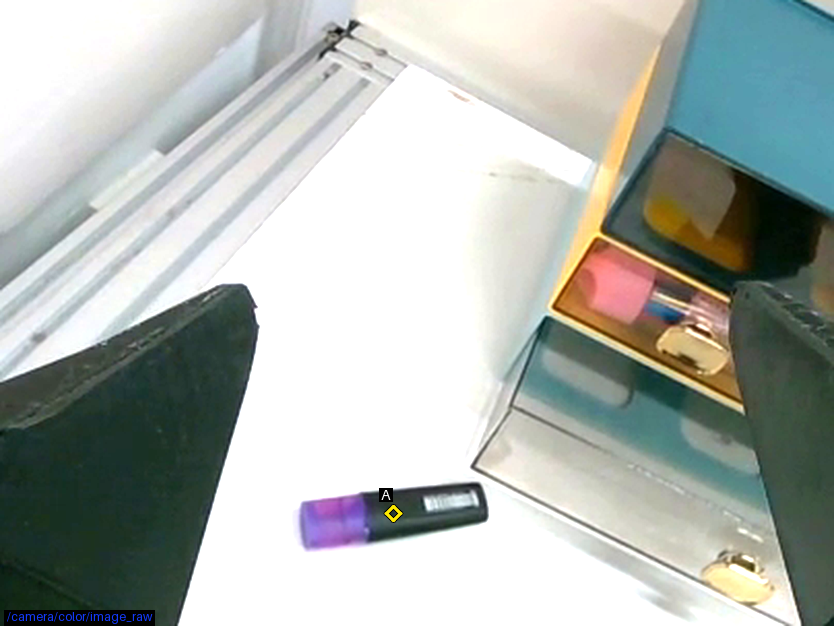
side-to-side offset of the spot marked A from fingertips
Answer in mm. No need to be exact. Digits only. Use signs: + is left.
+61
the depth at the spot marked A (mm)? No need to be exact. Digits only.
435
